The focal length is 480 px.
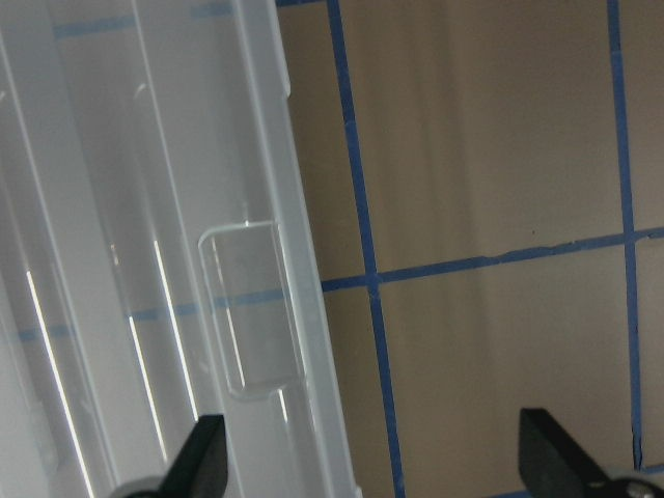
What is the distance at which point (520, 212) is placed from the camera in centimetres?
42.5

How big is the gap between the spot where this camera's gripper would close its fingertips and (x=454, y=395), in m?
0.317

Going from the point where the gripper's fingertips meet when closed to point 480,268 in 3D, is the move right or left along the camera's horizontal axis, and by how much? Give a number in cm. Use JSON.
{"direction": "right", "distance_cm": 11.9}

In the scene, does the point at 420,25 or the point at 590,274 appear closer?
the point at 420,25

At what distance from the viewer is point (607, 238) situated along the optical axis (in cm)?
43.4

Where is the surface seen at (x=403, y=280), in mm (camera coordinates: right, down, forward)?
(61, 28, 428)

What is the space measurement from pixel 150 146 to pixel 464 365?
0.335 meters

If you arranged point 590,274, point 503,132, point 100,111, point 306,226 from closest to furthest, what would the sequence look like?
point 306,226 < point 100,111 < point 503,132 < point 590,274

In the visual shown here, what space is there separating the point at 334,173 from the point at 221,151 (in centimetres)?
9.5

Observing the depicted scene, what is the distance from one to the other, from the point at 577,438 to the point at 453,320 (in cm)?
17.7

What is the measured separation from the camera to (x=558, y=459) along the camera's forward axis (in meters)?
0.119

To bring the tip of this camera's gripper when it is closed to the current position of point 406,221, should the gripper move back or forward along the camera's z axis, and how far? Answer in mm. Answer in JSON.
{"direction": "forward", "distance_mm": 259}

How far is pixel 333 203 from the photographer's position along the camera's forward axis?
412 mm

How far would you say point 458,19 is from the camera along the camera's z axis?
39.3 centimetres

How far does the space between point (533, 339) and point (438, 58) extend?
0.265 metres

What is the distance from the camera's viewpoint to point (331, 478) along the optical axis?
0.244 m

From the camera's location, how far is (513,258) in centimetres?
43.2

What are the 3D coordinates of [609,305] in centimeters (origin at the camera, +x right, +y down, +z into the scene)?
(25.5, 5.2, 44.6)

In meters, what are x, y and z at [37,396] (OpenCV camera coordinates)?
(-0.257, 0.128, 0.417)

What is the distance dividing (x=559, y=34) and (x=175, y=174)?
0.340 m

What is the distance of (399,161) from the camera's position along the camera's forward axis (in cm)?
41.0

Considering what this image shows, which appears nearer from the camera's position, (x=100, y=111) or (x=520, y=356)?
(x=100, y=111)

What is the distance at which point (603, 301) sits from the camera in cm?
44.4

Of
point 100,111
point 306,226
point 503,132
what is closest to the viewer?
point 306,226

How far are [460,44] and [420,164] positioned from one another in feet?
0.335

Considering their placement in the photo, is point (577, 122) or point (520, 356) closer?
point (577, 122)

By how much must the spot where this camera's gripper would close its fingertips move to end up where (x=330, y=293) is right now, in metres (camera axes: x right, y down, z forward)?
(-0.015, -0.019, 0.265)
